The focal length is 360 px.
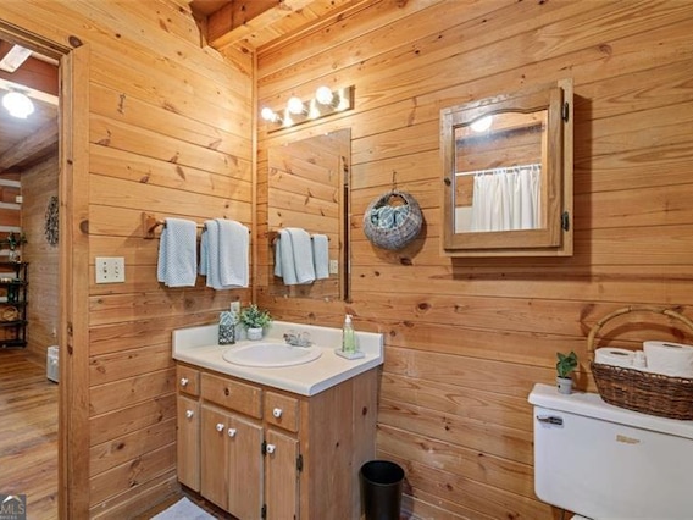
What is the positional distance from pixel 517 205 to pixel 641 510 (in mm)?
1063

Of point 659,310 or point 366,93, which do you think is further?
point 366,93

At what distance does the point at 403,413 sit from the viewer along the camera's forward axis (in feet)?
5.75

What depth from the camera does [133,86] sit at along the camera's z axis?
1.76 metres

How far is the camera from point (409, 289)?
1.76 m

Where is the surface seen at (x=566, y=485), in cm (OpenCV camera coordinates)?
(75, 76, 125)

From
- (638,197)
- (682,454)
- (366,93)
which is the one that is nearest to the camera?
(682,454)

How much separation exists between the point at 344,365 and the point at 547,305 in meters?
0.86

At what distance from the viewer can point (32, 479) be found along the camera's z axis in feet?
6.68

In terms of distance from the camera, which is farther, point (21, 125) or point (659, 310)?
point (21, 125)

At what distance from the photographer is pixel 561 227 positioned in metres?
1.34

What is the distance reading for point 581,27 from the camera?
140cm

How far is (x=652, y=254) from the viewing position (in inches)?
50.2

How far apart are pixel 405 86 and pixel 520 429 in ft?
5.29

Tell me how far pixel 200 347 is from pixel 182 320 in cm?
18

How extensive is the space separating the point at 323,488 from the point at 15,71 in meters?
3.01

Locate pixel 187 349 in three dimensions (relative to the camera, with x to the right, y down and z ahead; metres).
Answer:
(-0.85, 0.48, 1.92)

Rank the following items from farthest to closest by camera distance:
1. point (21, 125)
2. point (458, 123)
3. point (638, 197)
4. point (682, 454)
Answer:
point (21, 125) → point (458, 123) → point (638, 197) → point (682, 454)

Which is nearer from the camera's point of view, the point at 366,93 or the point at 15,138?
the point at 366,93

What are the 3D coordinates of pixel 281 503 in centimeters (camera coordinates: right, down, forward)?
(-26, 97, 144)

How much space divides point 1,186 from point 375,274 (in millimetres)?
5981

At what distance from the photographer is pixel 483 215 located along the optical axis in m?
1.52

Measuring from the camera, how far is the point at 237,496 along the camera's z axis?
159 cm
